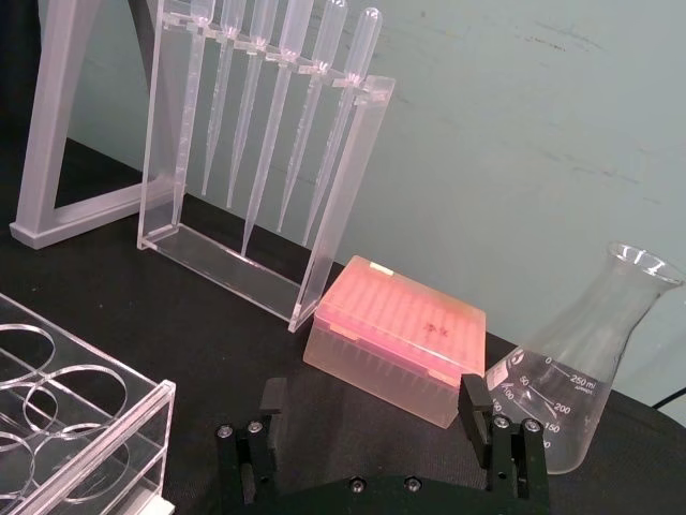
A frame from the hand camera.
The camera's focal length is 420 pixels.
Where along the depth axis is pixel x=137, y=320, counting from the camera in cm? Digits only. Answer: 28.6
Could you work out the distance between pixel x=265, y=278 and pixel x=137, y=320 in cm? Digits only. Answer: 11.1
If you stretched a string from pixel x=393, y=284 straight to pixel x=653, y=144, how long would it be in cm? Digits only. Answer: 45.8
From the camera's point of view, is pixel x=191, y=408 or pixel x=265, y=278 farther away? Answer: pixel x=265, y=278
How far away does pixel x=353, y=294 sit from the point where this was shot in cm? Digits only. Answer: 29.3
